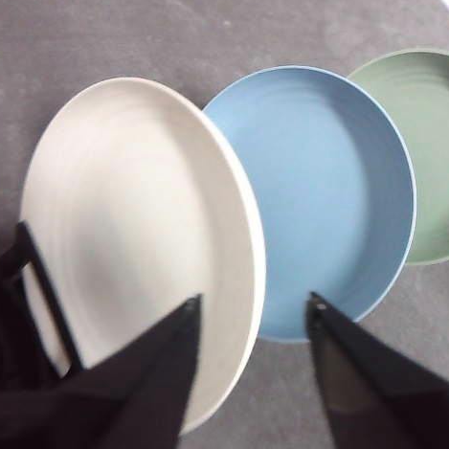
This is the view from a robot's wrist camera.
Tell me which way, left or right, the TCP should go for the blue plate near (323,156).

right

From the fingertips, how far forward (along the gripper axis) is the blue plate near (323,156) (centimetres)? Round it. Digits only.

21

